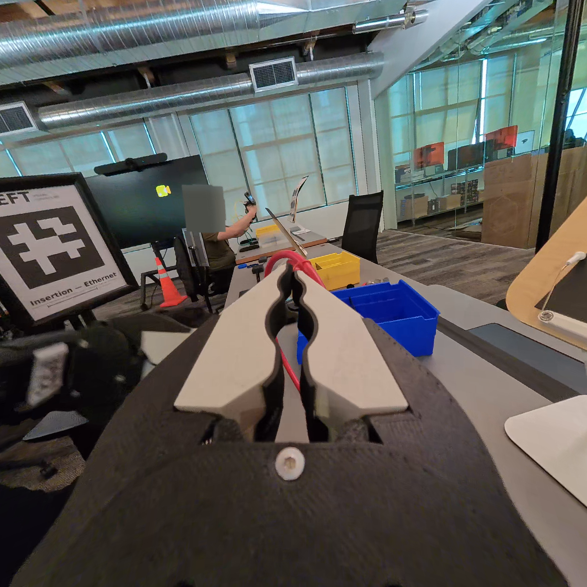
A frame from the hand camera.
<question>Depth-wise, how much farther is point <61, 138> than point <546, 4> (centimeters)? Roughly is fine.</question>
<answer>94</answer>
<question>What is the depth value of point <287, 227> (centimeters)? Roughly is fine.</question>
<answer>432</answer>
<question>Measure how far point <546, 4> and point <490, 267> are from each other. (in centimeters) Roughly is fine.</question>
<answer>383</answer>
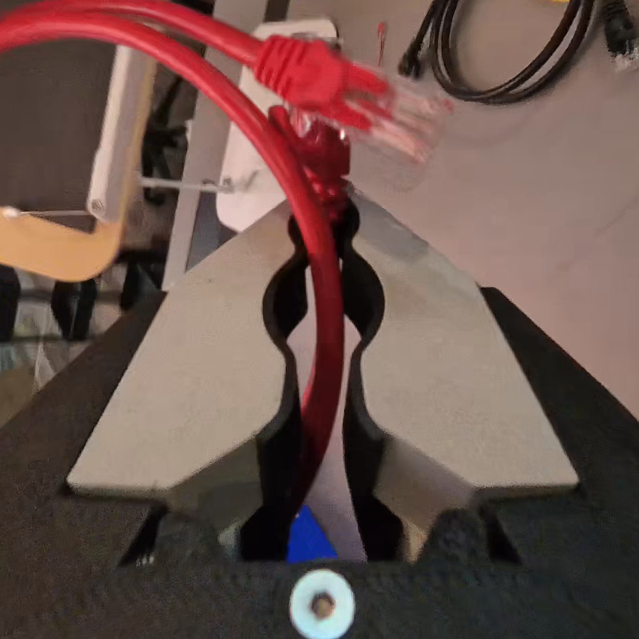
<question>What is the depth value of point <459, 441> (centimeters)? Roughly is fine.</question>
<answer>7</answer>
<question>Measure how far point <350, 597> and point <385, 348> are from each other. (in centimeters) Roughly is fine.</question>
<answer>4</answer>
